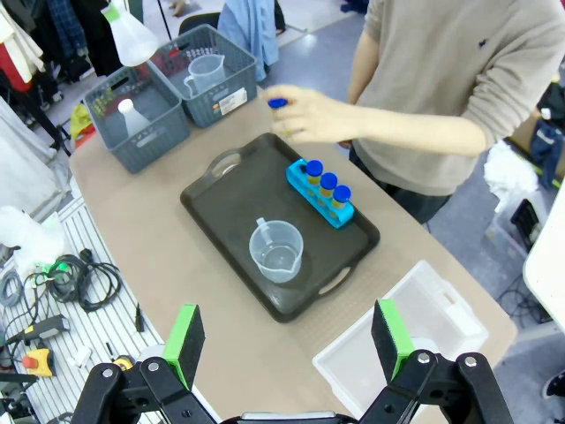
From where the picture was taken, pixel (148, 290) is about 0.7 m away.
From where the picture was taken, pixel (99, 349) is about 0.7 m away.
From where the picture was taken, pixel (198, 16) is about 1.9 m away.
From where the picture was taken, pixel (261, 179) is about 0.8 m away.
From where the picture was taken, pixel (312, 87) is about 2.1 m away.
